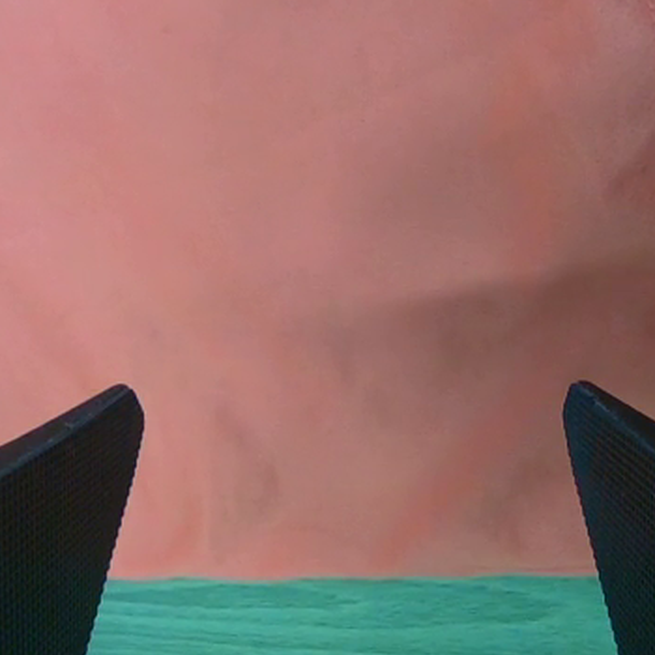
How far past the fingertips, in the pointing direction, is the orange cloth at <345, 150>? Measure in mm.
Something like 75 mm.

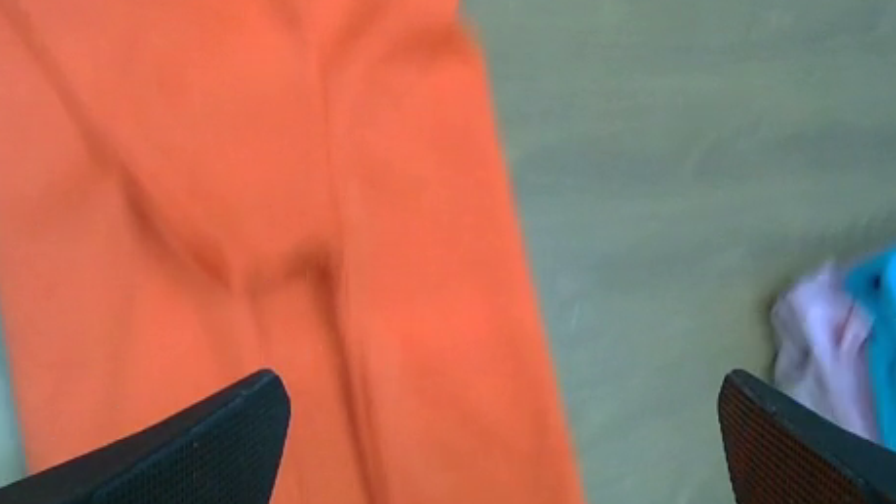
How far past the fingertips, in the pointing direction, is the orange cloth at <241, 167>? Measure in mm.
Something like 182 mm.

